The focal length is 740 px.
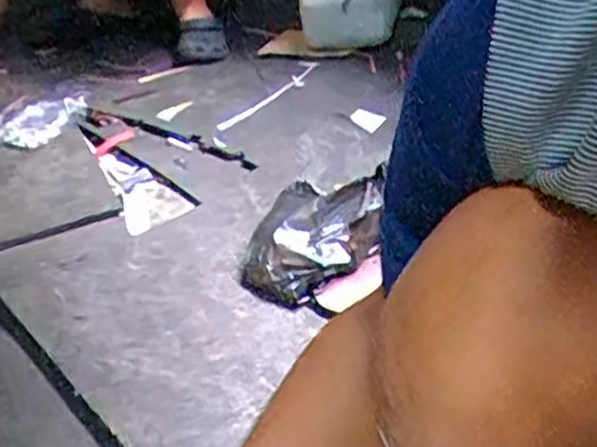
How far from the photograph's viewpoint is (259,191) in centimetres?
105.8

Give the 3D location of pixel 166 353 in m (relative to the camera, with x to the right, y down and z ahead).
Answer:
(-0.150, 0.148, 0.847)

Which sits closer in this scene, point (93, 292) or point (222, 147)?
point (93, 292)

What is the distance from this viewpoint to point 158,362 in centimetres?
83.4

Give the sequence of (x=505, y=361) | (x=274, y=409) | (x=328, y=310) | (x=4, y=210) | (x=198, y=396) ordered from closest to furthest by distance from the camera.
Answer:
1. (x=505, y=361)
2. (x=274, y=409)
3. (x=198, y=396)
4. (x=328, y=310)
5. (x=4, y=210)

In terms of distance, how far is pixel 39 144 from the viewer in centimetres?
122.9

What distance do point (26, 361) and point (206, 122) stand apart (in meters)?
0.539

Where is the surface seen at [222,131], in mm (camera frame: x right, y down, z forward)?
(-123, -148, 1184)

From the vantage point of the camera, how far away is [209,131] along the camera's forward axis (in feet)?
3.910

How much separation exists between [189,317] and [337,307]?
0.592 ft

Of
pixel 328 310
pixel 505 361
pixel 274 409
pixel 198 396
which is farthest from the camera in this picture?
pixel 328 310

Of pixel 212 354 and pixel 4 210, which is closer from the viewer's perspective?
pixel 212 354

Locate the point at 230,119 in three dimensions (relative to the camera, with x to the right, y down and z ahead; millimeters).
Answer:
(-112, -173, 1220)

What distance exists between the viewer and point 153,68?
1.450 m

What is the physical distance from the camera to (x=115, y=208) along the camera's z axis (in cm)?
107.7

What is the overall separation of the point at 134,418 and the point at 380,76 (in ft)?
2.361

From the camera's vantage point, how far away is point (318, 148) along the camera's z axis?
1113 millimetres

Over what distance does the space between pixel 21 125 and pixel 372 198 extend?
0.660m

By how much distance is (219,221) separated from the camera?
103.5cm

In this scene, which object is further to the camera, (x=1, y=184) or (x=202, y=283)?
(x=1, y=184)

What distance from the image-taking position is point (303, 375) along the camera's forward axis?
42.5 centimetres

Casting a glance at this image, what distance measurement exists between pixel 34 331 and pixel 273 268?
0.288 metres

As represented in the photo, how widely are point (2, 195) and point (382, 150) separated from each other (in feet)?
1.911
